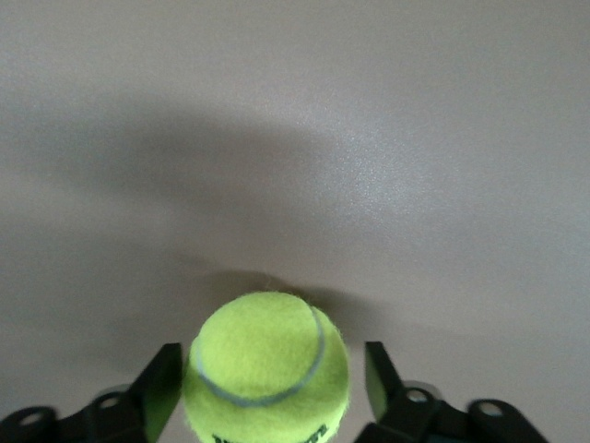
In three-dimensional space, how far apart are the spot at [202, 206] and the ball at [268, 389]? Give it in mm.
84 mm.
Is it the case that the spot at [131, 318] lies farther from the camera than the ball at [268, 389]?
Yes.
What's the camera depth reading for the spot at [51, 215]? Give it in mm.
159 mm.
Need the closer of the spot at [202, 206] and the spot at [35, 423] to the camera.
The spot at [35, 423].
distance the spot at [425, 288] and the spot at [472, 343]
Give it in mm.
41 mm.
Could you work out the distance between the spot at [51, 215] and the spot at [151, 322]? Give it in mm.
66 mm.
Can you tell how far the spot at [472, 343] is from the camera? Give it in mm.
181 mm.
